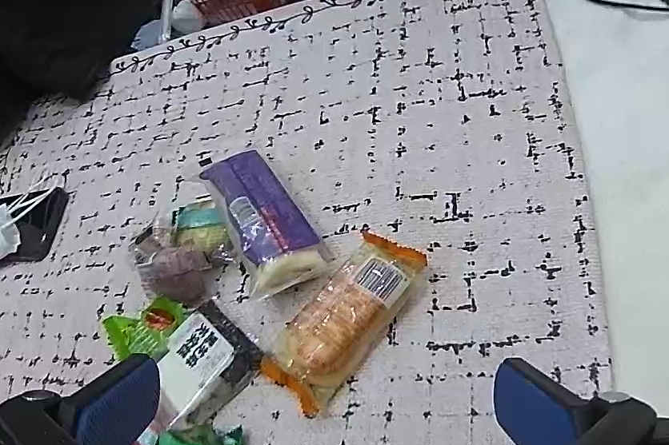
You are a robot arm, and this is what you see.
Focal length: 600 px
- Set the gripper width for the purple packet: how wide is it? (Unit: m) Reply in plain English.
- Roughly 0.046m.
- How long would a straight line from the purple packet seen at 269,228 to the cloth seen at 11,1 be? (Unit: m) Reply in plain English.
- About 0.456m.
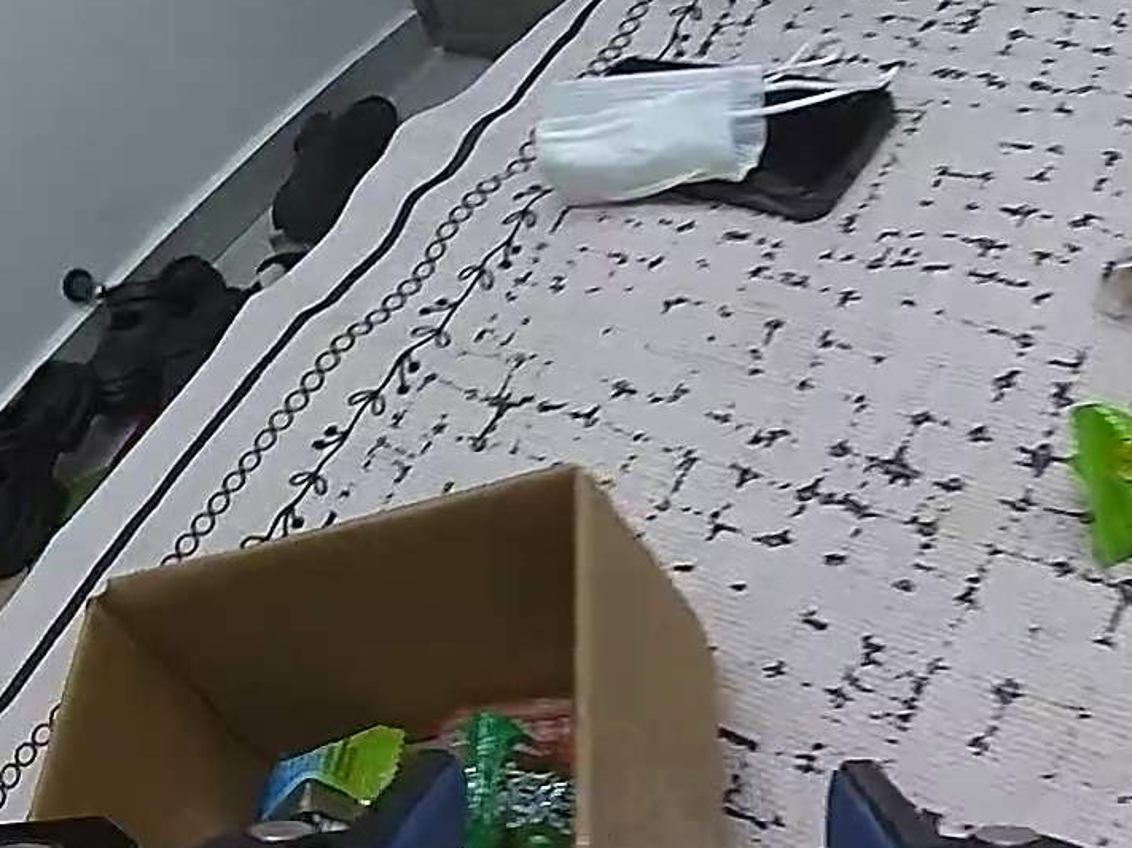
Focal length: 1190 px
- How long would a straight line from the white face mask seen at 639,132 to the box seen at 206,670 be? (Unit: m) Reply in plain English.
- About 0.274m.
